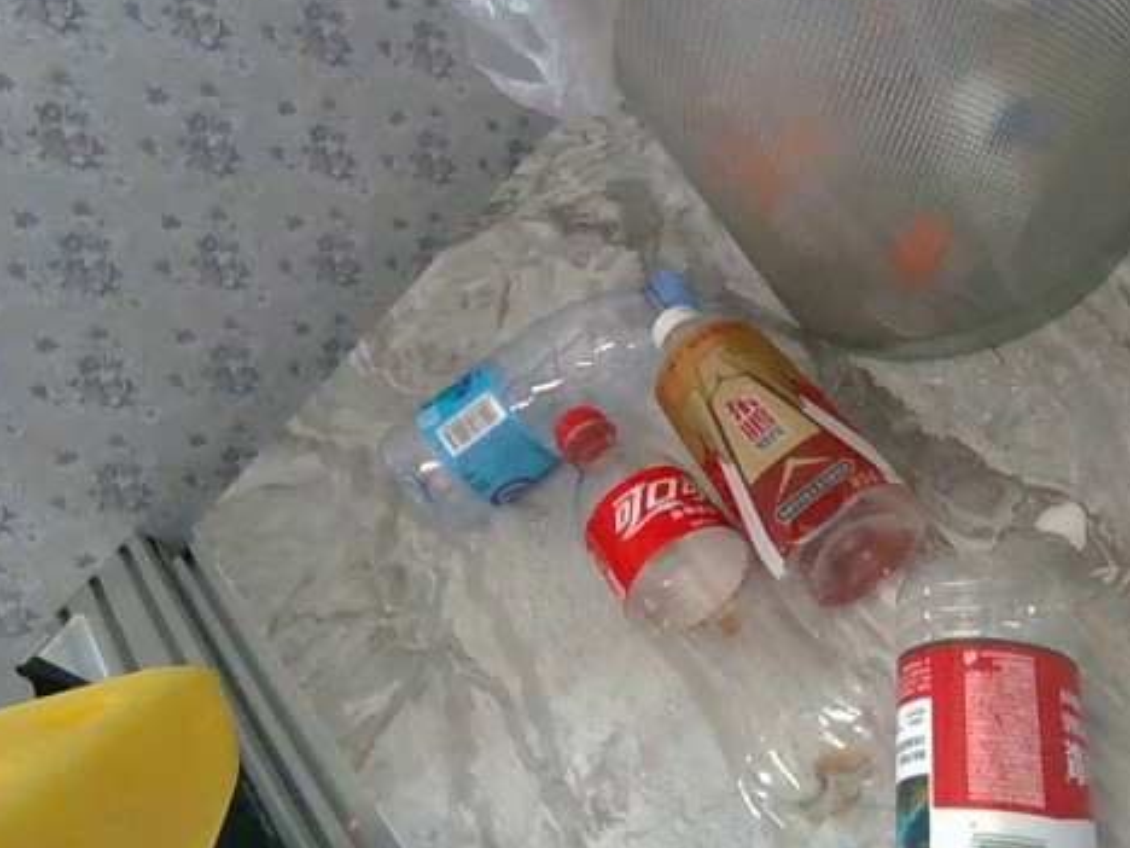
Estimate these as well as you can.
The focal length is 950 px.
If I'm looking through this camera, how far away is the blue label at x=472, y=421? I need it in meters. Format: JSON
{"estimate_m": 0.503}
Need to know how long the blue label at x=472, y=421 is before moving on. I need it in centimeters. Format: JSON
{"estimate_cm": 6.9}
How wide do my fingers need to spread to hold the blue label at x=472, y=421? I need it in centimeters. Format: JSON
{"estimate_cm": 4.5}
